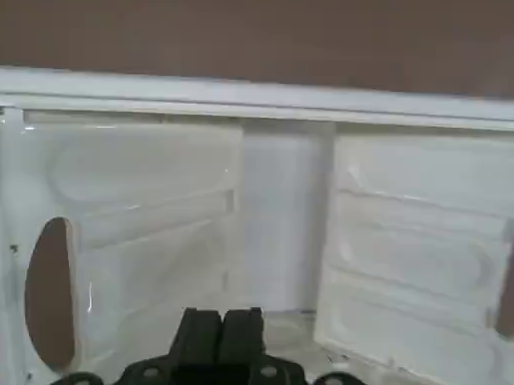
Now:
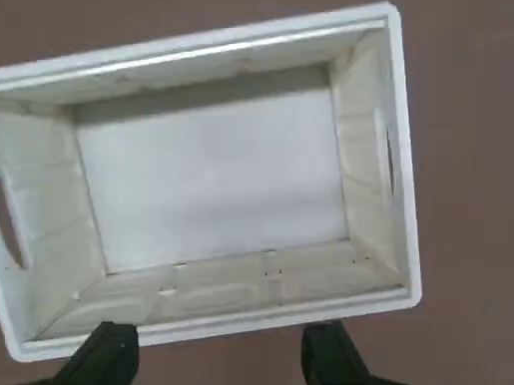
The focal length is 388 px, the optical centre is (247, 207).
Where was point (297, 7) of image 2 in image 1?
[397, 50]
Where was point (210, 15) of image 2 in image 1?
[302, 31]
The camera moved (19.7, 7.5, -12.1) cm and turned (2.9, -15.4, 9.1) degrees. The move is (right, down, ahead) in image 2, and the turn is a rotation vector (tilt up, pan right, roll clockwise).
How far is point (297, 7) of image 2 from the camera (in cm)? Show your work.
Match in image 1: (397, 50)
Lens distortion: small
Corrected for the turn = (397, 50) rotated by (-2.9, 15.4, -9.1) degrees = (498, 18)
Shift in x = 498 − 297 = 201 px
Pixels from centre = 498 − 247 = 251 px
Depth = (focal length × move right − pixels from centre × move ahead) / shift = (388 × 19.7 − 251 × (-12.1)) / 201 = (7643.6 − (-3037.1)) / 201 = 10680.7 / 201 = 53.1 cm
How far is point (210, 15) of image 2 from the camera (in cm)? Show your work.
Match in image 1: (302, 31)
Lens distortion: small
Corrected for the turn = (302, 31) rotated by (-2.9, 15.4, -9.1) degrees = (383, 28)
Shift in x = 383 − 210 = 173 px
Pixels from centre = 383 − 247 = 136 px
Depth = (focal length × move right − pixels from centre × move ahead) / shift = (388 × 19.7 − 136 × (-12.1)) / 173 = (7643.6 − (-1645.6)) / 173 = 9289.2 / 173 = 53.7 cm
